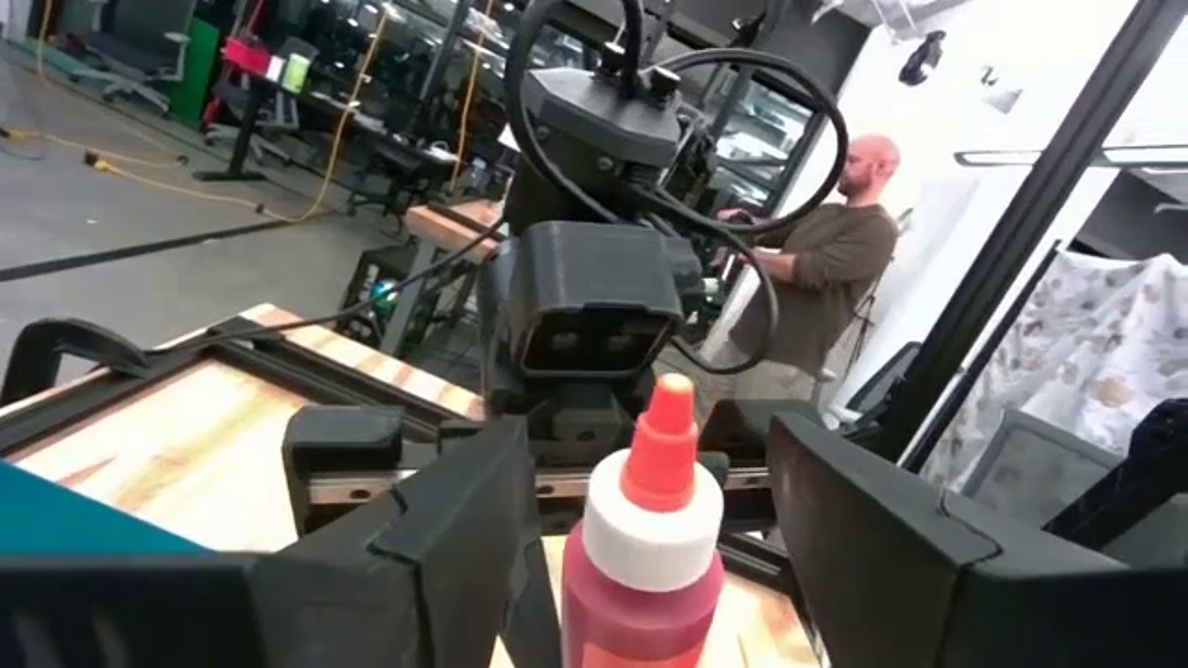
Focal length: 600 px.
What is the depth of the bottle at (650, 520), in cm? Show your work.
Actual size: about 2.6 cm
Endpoints: (581, 520), (721, 520)
Size in pixels = 721 - 581 = 140 px
Depth = focal length * actual size / size in pixels = 600 * 2.6 / 140 = 11.1 cm
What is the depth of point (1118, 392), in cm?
207.1
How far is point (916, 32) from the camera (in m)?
3.797
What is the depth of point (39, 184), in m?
2.684
